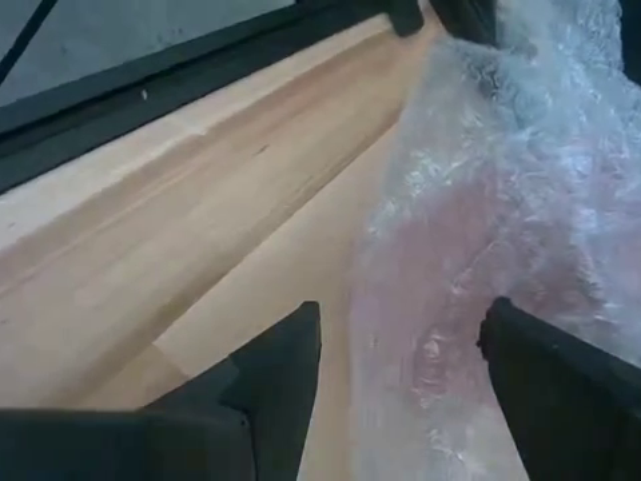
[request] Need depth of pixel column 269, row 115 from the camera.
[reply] Close to 17.7 cm.
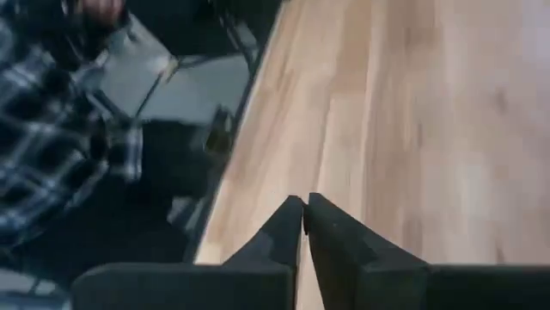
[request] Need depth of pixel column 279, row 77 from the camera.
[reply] Close to 43.5 cm.
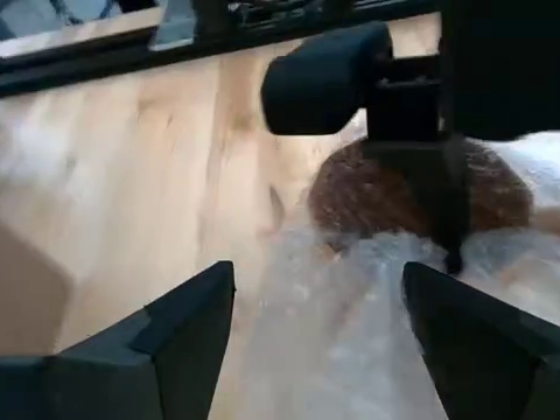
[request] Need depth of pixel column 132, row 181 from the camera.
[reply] Close to 34.8 cm.
